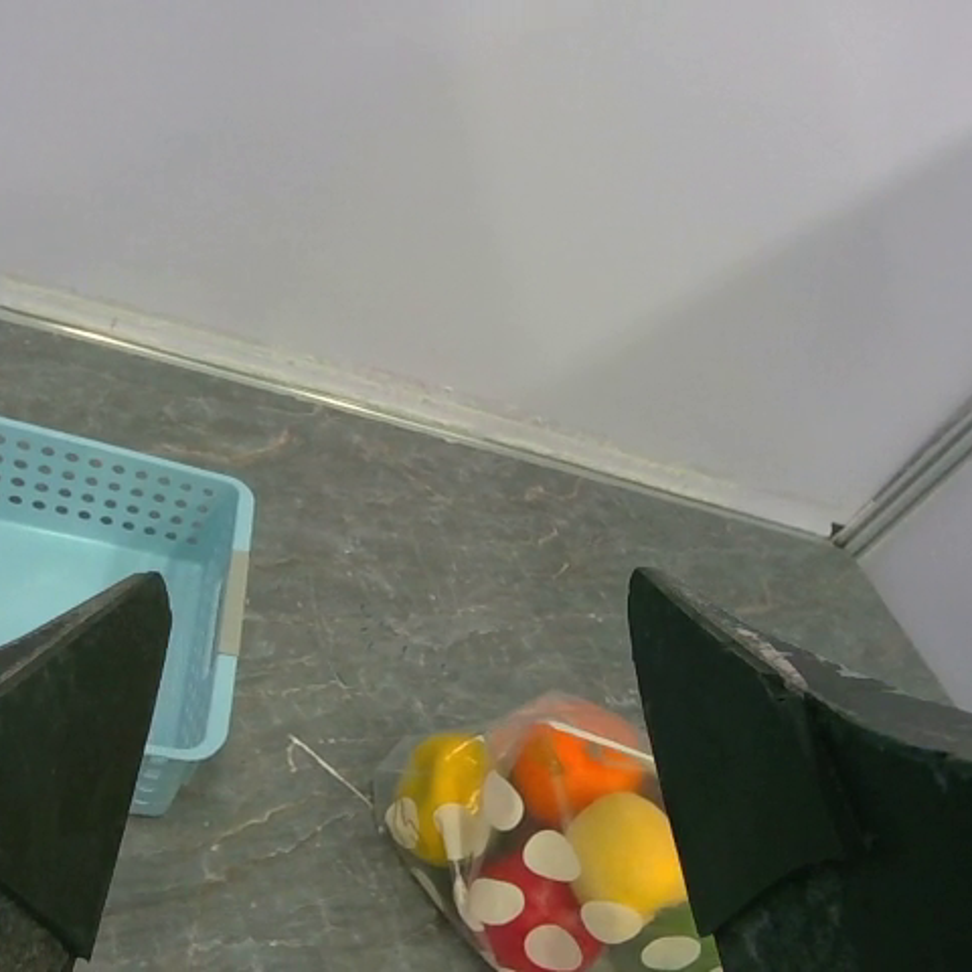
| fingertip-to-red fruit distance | 321 mm |
